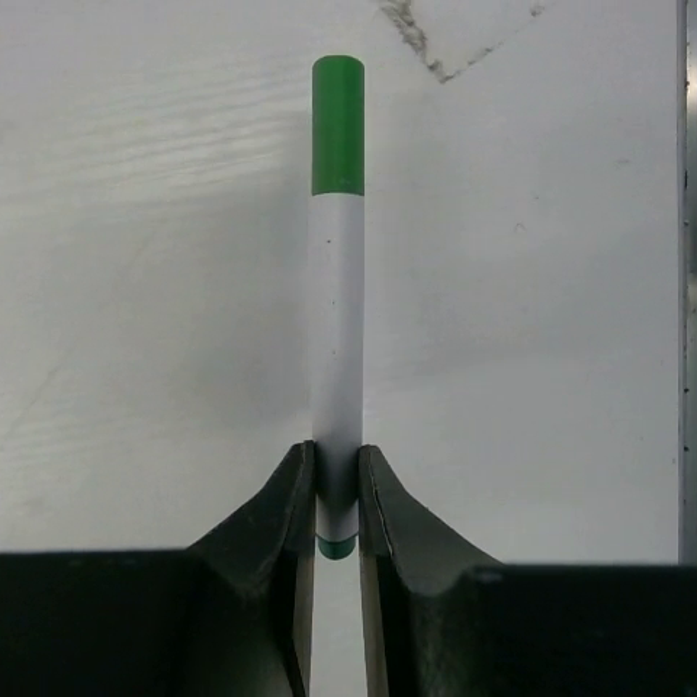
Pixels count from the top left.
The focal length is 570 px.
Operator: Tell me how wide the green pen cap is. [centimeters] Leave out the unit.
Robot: 1.2
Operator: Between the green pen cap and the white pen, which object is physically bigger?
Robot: white pen
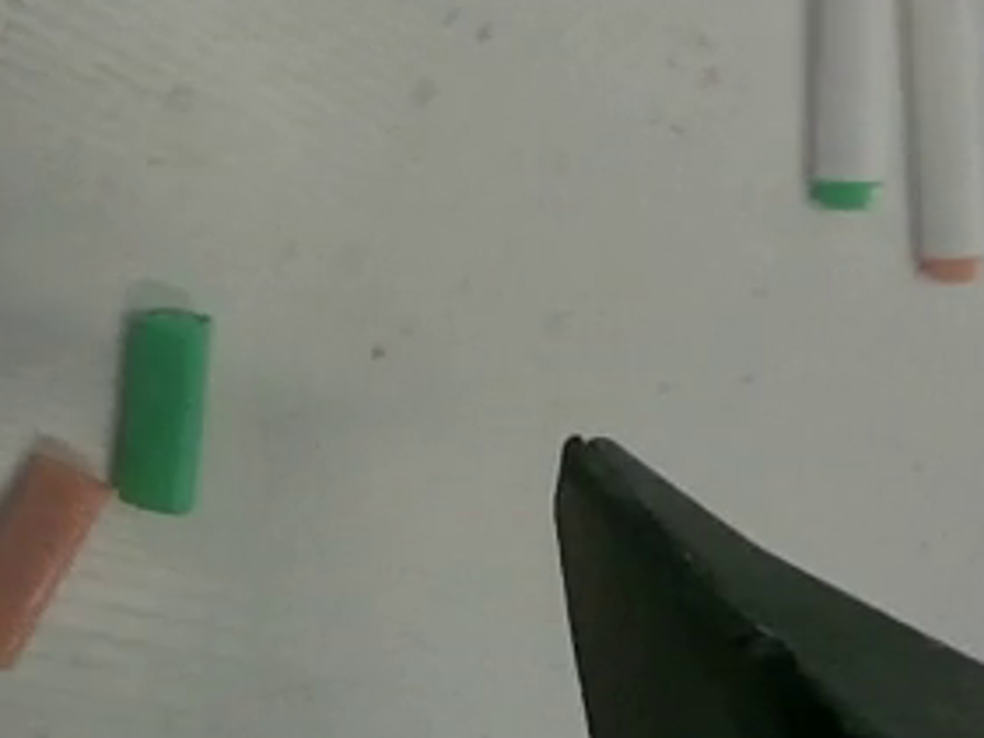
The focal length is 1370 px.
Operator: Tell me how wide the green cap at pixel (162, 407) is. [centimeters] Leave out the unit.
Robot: 1.3
